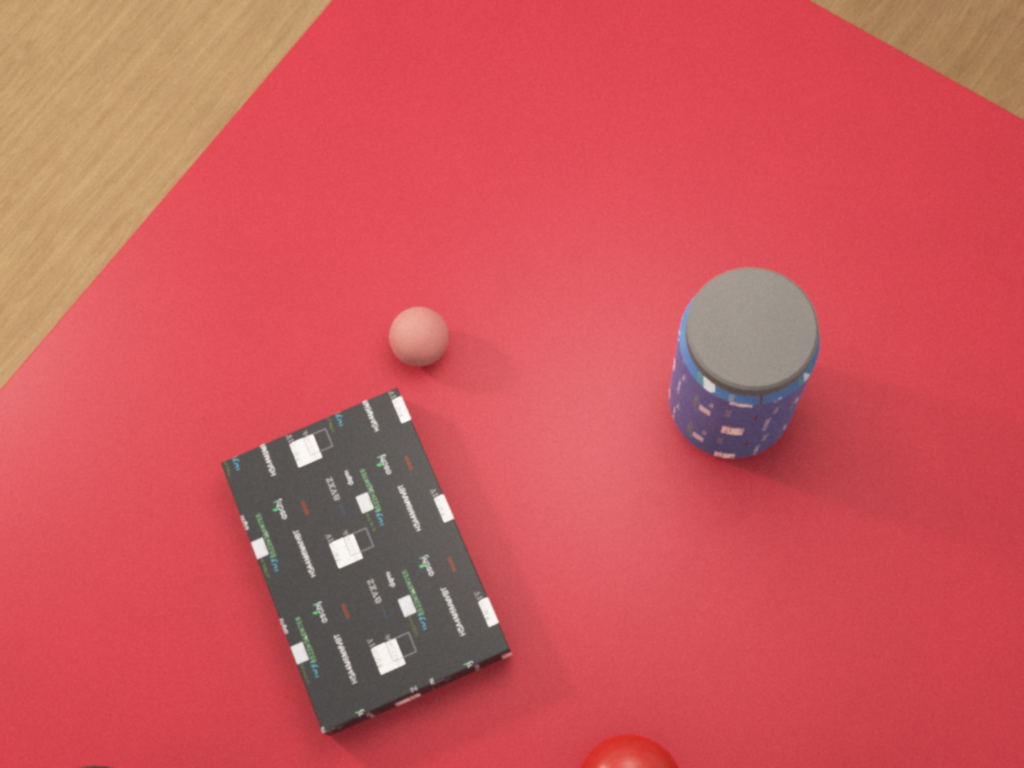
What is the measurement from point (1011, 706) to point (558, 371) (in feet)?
1.256

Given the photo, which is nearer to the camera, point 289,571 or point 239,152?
point 289,571

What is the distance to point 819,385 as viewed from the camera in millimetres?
1012

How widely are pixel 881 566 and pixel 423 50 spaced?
528 mm

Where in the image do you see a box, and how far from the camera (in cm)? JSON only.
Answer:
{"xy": [364, 562], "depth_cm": 96.0}

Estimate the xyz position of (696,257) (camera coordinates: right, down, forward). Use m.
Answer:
(0.137, -0.094, 1.048)

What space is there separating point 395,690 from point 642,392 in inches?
10.80

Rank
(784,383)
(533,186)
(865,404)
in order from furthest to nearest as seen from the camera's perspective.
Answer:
1. (533,186)
2. (865,404)
3. (784,383)

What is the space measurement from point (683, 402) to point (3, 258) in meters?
1.488

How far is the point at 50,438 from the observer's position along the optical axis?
1.031 meters

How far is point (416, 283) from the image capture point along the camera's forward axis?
105.4cm

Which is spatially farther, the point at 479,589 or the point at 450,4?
the point at 450,4

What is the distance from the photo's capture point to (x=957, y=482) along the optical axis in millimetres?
984

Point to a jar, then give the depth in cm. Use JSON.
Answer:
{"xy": [742, 361], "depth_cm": 86.1}

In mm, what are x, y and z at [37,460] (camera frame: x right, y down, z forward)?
(-346, 56, 1026)

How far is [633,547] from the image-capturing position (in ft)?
3.222

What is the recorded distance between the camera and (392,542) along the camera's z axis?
3.160 ft

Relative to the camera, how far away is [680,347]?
2.911ft

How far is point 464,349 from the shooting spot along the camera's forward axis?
1.035 m
